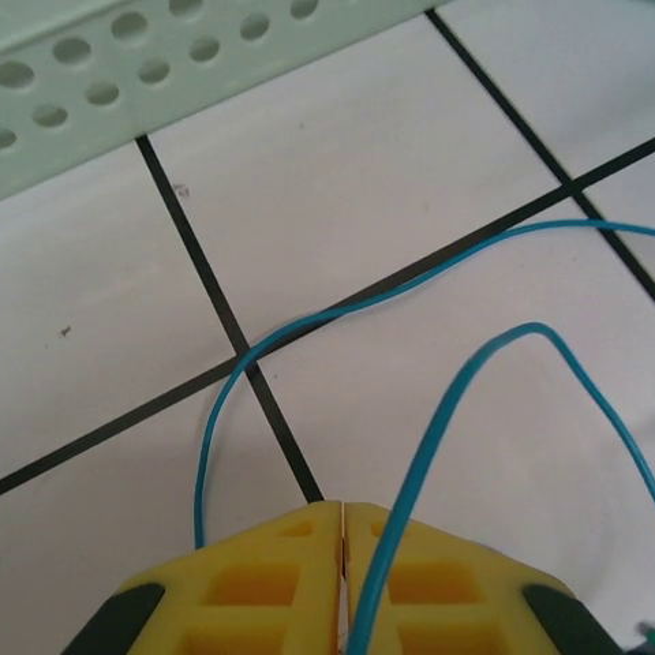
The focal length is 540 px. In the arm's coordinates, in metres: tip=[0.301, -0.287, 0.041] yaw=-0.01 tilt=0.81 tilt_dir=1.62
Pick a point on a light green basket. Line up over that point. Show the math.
Light green basket: at (21, 89)
Going straight down, the gripper lands at: (352, 526)
Gap right in the image ≈ -0.078 m
Gap up in the image ≈ 0.100 m
Image right, in the arm's axes = (cos(yaw), sin(yaw)) = (cos(-0.01), sin(-0.01)) = (1.000, -0.010)
Image up, in the arm's axes = (-sin(yaw), cos(yaw)) = (0.010, 1.000)
Move = gap right × image right + gap up × image up = -0.078 × (1.000, -0.010) + 0.100 × (0.010, 1.000) = (-0.077, 0.101) m
Goal = tip + move = (0.301, -0.287) + (-0.077, 0.101) = (0.224, -0.186) m
Length of the move = √((-0.077)² + 0.101²) = 0.127 m
Lined up already (within 0.02 m)? 0.127 ≥ 0.02, so no
